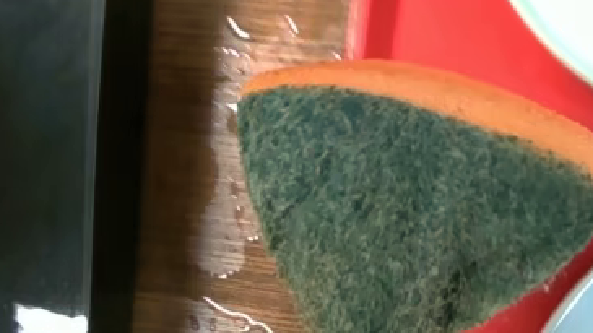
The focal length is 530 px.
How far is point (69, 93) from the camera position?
0.715 feet

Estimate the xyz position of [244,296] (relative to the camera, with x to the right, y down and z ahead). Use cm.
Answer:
(-1.9, 5.1, 20.9)

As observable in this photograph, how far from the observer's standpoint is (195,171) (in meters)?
0.208

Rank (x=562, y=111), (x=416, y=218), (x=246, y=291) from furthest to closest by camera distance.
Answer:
(x=246, y=291), (x=562, y=111), (x=416, y=218)

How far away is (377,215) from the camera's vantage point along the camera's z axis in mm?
72

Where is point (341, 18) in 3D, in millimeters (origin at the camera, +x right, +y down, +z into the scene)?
(17, -52, 186)

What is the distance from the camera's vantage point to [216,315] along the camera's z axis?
213 millimetres

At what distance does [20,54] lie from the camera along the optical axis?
222 mm

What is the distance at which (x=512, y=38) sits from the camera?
6.72 inches

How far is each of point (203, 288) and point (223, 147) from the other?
56mm

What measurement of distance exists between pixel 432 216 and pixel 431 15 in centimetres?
12.5

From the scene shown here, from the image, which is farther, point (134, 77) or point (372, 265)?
point (134, 77)

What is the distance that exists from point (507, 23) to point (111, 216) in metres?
0.150

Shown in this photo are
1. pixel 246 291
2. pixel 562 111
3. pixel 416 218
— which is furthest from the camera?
pixel 246 291

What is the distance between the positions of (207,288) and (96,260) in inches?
1.81

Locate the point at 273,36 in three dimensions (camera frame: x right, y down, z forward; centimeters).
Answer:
(-0.7, -4.7, 19.4)

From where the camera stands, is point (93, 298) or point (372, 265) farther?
point (93, 298)

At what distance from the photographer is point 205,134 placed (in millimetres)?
205

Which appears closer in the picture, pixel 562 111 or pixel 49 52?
pixel 562 111

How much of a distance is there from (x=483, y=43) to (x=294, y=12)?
6.7 centimetres

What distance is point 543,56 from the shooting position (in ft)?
0.554

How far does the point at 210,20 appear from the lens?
0.200 metres

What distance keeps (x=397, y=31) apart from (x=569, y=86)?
2.42 inches
